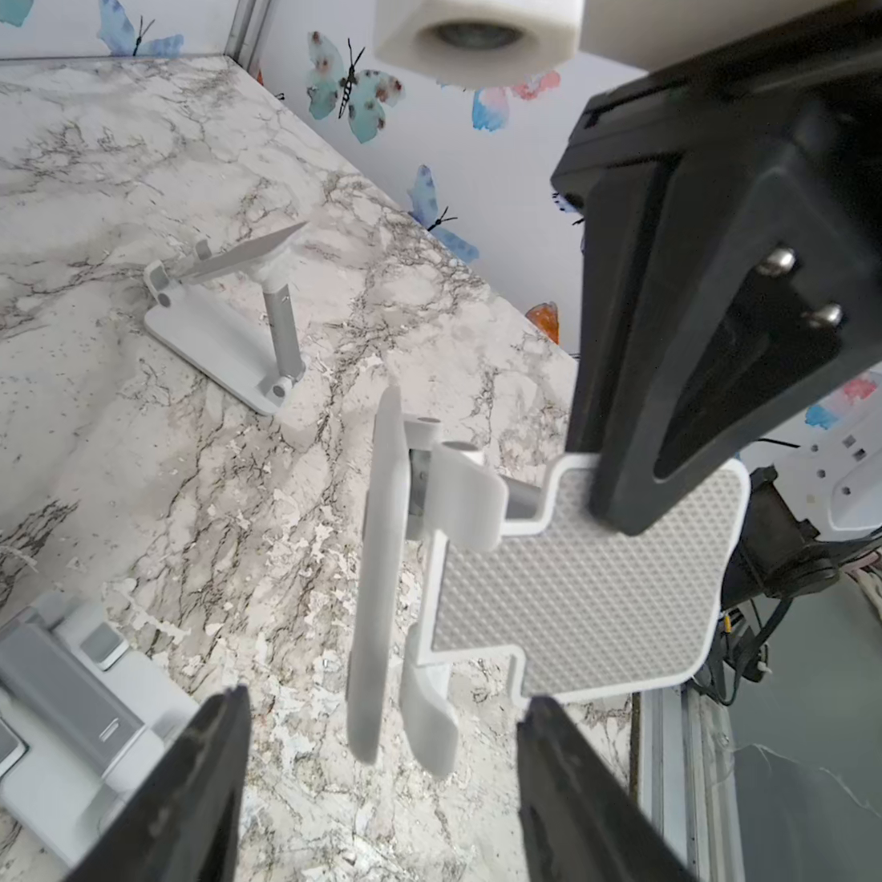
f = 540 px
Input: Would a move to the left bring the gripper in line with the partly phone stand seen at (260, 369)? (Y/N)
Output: Y
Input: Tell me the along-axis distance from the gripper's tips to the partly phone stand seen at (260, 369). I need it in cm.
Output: 31.2 centimeters or so.
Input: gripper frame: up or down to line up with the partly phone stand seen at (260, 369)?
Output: Move down.
